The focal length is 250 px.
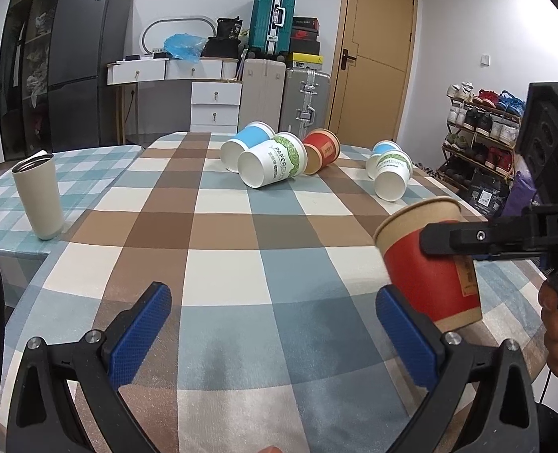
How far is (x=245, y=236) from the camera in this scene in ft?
0.796

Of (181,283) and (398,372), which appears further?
(181,283)

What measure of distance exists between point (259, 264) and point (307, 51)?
75.79 inches

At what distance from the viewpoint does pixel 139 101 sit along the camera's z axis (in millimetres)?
1688

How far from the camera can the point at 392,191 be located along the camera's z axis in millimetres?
356

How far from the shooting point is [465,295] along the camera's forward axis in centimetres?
10.9

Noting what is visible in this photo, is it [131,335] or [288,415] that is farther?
[288,415]

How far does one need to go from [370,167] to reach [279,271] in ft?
1.077

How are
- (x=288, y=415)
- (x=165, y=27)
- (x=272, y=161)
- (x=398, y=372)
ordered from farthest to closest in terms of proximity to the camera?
(x=165, y=27) > (x=272, y=161) > (x=398, y=372) > (x=288, y=415)

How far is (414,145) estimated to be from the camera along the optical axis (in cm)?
230.3

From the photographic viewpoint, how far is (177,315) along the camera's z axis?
15.4 centimetres

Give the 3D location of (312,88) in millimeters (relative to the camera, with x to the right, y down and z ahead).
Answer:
(248, -993, 1567)

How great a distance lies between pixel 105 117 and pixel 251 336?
2028 mm

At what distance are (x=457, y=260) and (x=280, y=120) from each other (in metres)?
1.764

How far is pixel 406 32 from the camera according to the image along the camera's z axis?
72.57 inches

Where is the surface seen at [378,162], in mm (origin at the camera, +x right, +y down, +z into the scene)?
(178, -112, 403)

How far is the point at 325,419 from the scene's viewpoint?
10.6 centimetres
